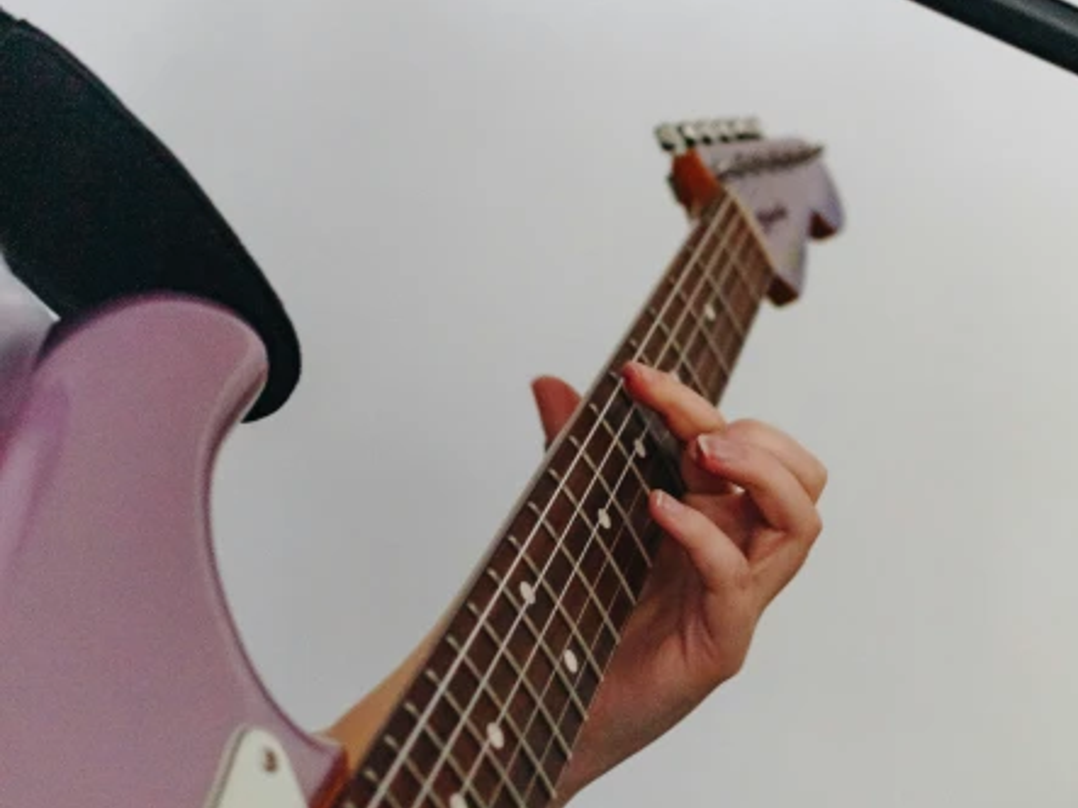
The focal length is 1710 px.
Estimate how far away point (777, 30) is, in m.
0.77
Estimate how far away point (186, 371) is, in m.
0.46
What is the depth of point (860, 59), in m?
0.78
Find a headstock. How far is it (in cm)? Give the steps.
Position in the image: (760, 188)
Opposite edges: (665, 125), (818, 239)
Apparent span = sqrt((818 - 665)^2 + (239 - 125)^2) = 191 px
Actual span: about 7.9 cm
Distance from the camera = focal length * actual span / apparent span = 1710 * 7.9 / 191 = 70.7 cm
